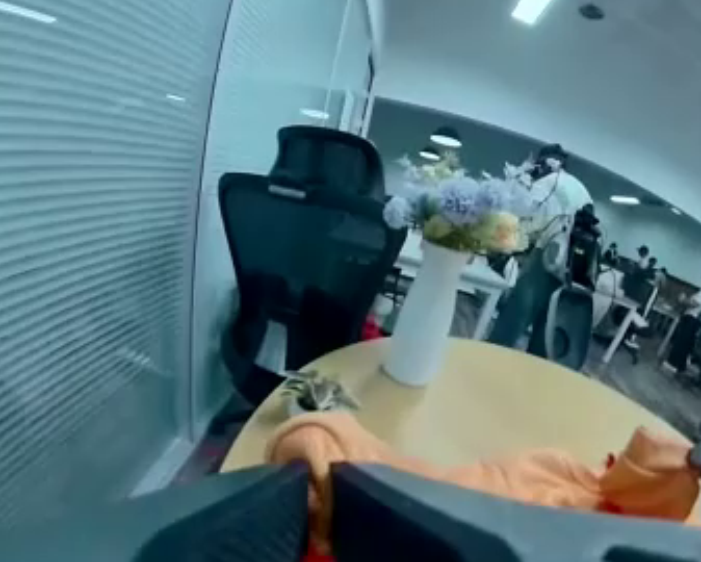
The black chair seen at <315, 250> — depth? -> 75.8 centimetres
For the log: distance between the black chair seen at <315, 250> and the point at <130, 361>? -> 52.5 centimetres
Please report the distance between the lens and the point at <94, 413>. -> 51.7 centimetres
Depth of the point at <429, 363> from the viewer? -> 51.0 centimetres
